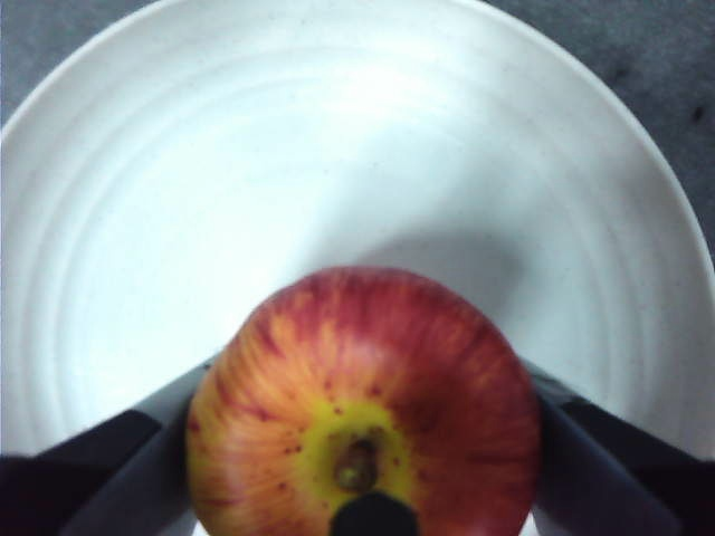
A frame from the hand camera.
<question>Work out how far point (571, 356) is from the camera's viewpoint.</question>
<answer>0.142 m</answer>
<question>depth of point (329, 498)</question>
<answer>0.084 m</answer>
<question>Which one is deeper in the image, point (378, 17) or point (278, 486)?</question>
<answer>Point (378, 17)</answer>
